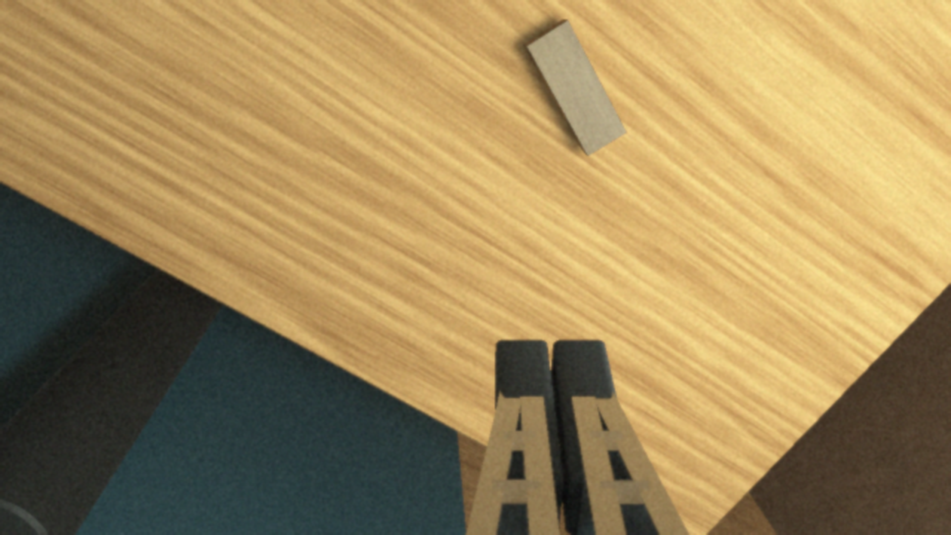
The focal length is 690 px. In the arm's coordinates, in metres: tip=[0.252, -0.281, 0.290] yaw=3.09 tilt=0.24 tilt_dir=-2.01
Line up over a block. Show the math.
Block: pixel (575, 86)
Spot straight below the gripper: (455, 102)
Error right in the image ≈ 0.067 m
Error up in the image ≈ 0.009 m
Image right, in the arm's axes = (cos(yaw), sin(yaw)) = (cos(3.09), sin(3.09)) = (-0.999, 0.052)
Image up, in the arm's axes = (-sin(yaw), cos(yaw)) = (-0.052, -0.999)
Move = error right × image right + error up × image up = 0.067 × (-0.999, 0.052) + 0.009 × (-0.052, -0.999) = (-0.067, -0.006) m
Target = tip + move = (0.252, -0.281) + (-0.067, -0.006) = (0.185, -0.287) m
Length of the move = √((-0.067)² + (-0.006)²) = 0.067 m
Lined up before moving (within 0.02 m)? 0.067 ≥ 0.02, so no
